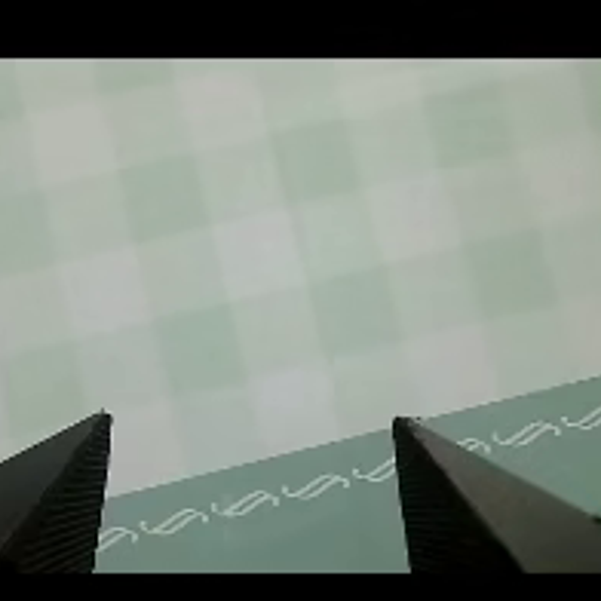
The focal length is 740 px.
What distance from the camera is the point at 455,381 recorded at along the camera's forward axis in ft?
1.188

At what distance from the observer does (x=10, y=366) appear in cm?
35.0

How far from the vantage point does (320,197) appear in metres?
0.370

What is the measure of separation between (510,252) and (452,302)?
0.038 m

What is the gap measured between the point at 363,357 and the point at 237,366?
6.1cm

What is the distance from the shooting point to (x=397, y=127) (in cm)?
37.7

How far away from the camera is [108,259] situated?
0.360 m

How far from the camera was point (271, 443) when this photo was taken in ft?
1.158

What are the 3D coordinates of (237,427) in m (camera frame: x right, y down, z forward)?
(-0.030, 0.061, 0.353)

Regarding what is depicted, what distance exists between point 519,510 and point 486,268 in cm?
29.3

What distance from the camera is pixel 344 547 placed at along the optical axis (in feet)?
1.143

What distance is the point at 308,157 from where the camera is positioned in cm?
37.2

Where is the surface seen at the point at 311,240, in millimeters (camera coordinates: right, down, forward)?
(5, -30, 367)

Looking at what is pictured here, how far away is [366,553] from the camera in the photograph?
1.144ft

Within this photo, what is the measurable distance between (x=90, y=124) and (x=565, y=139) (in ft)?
0.783

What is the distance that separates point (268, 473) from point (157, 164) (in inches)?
6.39

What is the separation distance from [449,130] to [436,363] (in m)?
0.118

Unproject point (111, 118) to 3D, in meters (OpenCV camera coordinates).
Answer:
(-0.095, -0.092, 0.369)
